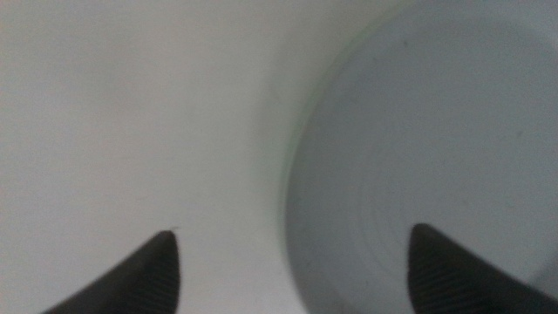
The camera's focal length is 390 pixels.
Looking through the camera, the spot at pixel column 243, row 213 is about 176 millimetres away.
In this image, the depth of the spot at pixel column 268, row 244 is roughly 181 millimetres.
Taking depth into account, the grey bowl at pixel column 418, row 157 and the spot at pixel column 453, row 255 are 97 millimetres apart.
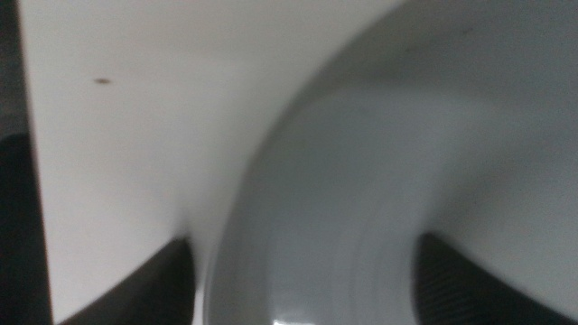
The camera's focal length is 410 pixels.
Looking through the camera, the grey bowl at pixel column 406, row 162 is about 118 millimetres away.
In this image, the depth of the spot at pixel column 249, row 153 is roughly 114 millimetres.
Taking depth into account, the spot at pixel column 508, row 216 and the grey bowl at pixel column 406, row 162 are 38 millimetres apart.
